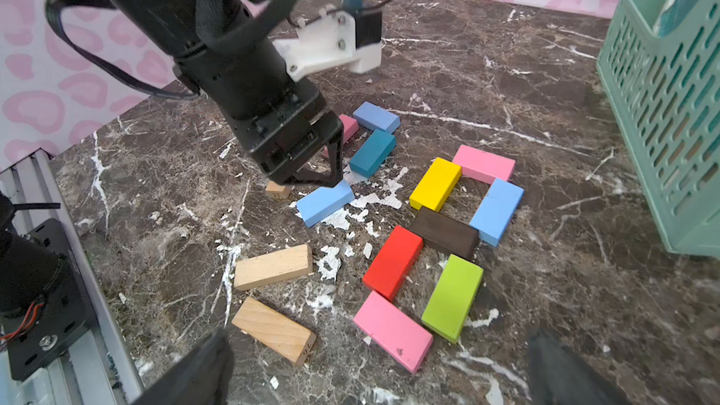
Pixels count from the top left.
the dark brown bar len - 6.1 centimetres
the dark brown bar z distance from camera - 29.3 centimetres
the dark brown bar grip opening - 3.2 centimetres
